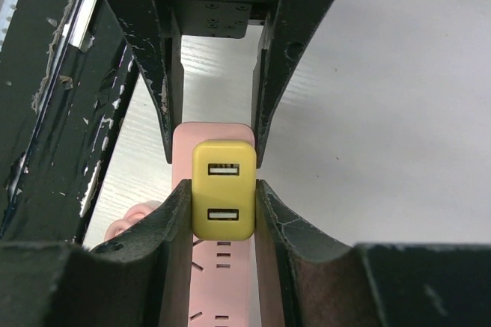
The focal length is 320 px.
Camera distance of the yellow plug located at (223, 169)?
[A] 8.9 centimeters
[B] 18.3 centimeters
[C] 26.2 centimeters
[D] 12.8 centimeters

D

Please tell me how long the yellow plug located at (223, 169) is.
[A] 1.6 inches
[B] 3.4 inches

A

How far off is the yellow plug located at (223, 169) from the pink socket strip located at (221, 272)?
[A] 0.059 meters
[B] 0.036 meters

A

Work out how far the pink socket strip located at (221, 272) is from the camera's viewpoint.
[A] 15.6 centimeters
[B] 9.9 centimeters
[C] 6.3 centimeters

A

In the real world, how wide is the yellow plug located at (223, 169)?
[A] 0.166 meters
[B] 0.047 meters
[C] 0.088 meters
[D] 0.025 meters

D

